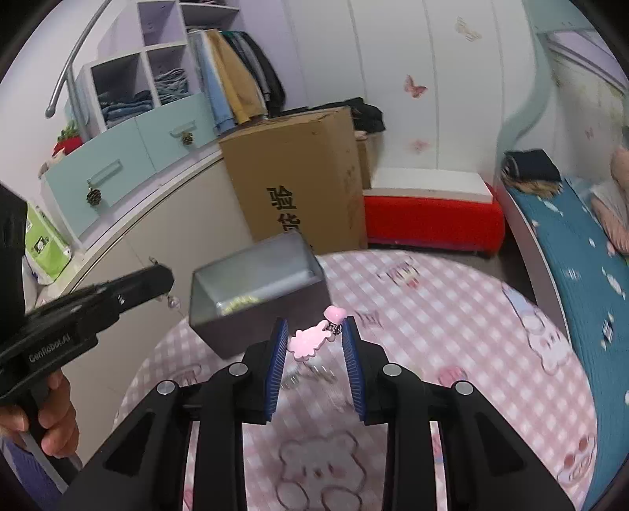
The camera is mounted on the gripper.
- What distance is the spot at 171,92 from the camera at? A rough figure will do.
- 27 inches, roughly.
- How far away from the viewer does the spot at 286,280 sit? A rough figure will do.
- The spot at 286,280 sits about 13 inches away.
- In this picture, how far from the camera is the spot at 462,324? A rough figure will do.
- 9 inches, roughly.
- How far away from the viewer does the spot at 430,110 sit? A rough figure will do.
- Maybe 40 inches.
